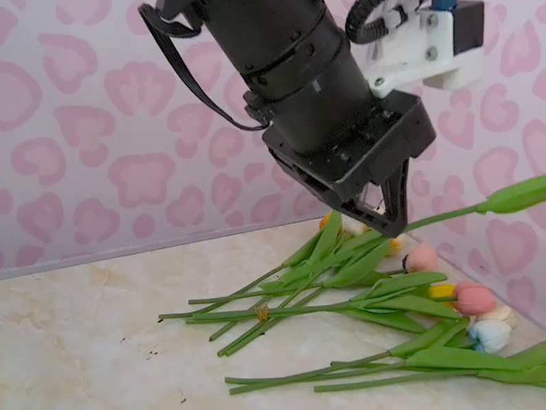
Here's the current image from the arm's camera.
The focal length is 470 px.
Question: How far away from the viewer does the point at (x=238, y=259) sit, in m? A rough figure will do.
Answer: 0.61

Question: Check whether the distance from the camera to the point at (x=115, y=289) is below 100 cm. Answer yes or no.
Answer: Yes

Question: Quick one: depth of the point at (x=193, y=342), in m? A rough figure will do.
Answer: 0.46

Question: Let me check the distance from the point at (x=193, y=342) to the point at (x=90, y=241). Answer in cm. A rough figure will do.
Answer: 26

